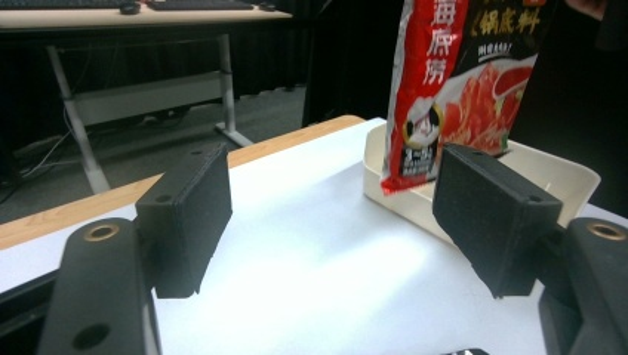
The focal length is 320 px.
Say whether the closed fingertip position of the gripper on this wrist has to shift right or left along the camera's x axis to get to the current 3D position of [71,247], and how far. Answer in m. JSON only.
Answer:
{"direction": "left", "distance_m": 0.052}

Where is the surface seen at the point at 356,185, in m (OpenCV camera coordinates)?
(0.061, 0.011, 0.468)

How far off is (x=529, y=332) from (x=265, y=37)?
244.7cm

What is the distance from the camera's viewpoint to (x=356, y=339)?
10.73 inches

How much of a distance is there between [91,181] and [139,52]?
800 mm

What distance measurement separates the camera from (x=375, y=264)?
0.34 metres

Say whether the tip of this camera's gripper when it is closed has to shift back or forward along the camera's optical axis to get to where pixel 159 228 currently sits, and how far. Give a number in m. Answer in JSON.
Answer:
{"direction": "back", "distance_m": 0.036}

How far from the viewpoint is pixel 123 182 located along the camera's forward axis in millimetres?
1506

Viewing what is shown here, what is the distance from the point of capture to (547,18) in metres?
0.27

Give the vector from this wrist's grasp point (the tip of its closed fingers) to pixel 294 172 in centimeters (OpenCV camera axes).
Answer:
(-3.5, -0.4, 37.9)

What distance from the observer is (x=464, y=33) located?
241 mm

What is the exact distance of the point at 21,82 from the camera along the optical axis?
152.0 cm

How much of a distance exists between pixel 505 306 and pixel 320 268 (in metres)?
0.18

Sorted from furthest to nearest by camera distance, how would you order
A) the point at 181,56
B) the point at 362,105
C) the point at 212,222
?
the point at 181,56 > the point at 362,105 > the point at 212,222

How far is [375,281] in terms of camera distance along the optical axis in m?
0.33

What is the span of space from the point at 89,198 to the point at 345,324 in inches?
14.20

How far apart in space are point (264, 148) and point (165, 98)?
1328mm

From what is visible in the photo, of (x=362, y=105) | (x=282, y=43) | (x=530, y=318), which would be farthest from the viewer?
(x=282, y=43)

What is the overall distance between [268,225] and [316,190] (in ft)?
0.32

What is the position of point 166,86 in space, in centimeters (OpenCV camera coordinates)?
(-74.6, -46.5, 162.3)

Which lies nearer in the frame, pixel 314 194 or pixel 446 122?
pixel 446 122

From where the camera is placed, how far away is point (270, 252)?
0.35 m

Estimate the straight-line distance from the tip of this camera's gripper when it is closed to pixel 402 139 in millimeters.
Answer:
174

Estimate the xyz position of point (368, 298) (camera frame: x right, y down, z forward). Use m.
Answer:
(0.052, 0.116, 0.309)

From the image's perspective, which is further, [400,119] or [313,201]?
[313,201]

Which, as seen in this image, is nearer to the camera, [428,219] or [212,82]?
[428,219]

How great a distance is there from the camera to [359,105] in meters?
1.57
